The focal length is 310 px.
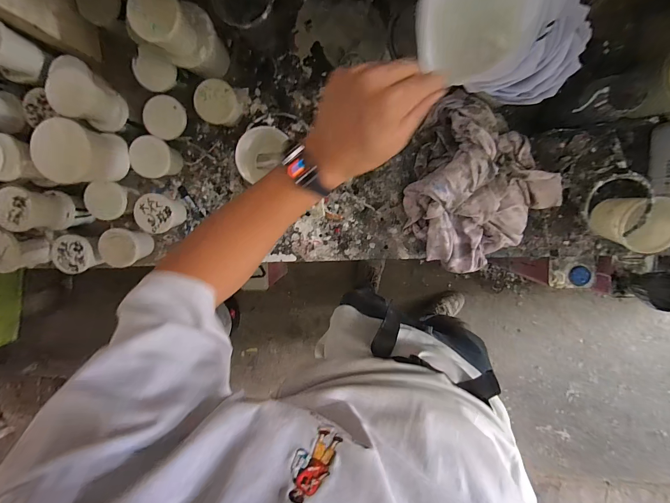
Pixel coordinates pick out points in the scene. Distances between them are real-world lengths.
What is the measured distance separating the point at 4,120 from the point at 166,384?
0.651 m

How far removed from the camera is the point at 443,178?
1.675ft

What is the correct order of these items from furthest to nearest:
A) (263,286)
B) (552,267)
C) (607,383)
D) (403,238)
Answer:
(607,383), (263,286), (552,267), (403,238)

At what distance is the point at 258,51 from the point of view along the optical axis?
578 mm

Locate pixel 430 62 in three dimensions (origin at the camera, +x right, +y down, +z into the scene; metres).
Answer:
(0.088, -0.173, 0.281)

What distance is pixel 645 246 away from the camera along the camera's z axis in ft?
1.670

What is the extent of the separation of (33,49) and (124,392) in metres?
0.662

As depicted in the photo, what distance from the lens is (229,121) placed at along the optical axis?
558 mm

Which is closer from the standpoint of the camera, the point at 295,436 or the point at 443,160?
the point at 295,436

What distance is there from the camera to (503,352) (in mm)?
1330

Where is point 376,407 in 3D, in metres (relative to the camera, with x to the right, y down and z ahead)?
(0.042, 0.158, 0.311)

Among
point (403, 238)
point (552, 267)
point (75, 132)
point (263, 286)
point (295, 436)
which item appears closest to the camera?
point (295, 436)

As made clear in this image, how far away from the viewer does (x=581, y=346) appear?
51.97 inches

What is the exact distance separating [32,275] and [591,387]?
2.295 metres

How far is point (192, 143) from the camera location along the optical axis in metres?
0.609

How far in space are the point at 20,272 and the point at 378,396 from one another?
134.1 cm

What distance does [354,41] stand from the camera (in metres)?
0.559

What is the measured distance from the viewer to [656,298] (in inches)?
28.16

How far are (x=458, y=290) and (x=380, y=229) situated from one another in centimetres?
84.0

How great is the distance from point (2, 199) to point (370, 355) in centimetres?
65.5

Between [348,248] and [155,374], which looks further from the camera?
[348,248]

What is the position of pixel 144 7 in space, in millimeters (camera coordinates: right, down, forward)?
(-262, -336, 423)

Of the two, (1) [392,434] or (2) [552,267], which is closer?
(1) [392,434]
